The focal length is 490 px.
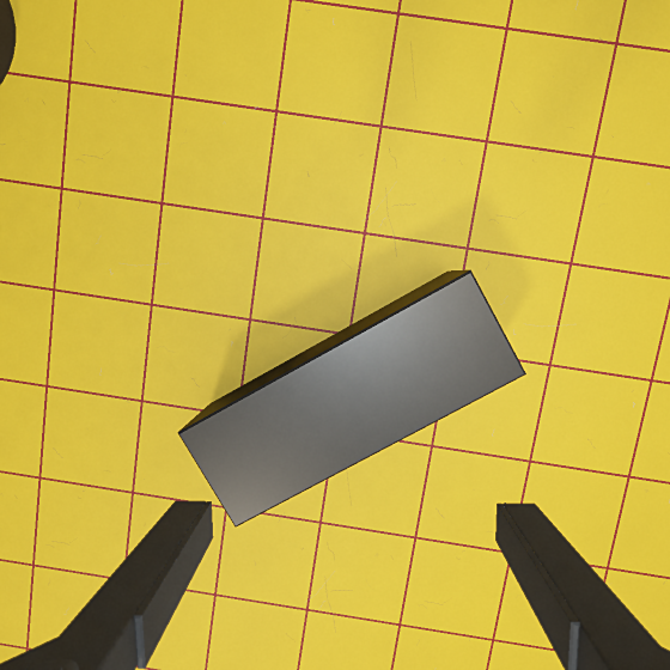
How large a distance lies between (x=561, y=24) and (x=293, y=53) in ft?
0.47

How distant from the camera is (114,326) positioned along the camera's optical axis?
0.29 metres

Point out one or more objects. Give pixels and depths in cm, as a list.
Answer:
- block [352, 395]: 22.9 cm

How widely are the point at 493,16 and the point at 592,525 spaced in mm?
294

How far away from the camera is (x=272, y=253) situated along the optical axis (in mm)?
279

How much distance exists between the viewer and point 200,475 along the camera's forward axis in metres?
0.30

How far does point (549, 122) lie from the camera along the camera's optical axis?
26.5cm

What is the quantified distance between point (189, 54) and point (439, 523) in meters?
0.30

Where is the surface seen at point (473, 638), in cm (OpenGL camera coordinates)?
(8.6, -18.9, -30.3)

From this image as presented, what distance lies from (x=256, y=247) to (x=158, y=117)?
8.9 cm

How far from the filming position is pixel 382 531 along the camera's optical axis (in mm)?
297

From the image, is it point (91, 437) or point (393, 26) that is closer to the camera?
point (393, 26)

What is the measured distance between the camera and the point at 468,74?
26.4 cm

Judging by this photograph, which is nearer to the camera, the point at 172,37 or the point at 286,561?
the point at 172,37

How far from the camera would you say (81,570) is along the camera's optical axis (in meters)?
0.31

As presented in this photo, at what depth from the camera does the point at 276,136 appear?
0.27 metres

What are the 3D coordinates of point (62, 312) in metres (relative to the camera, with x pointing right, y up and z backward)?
(-0.161, 0.013, -0.288)

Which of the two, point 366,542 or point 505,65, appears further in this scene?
point 366,542
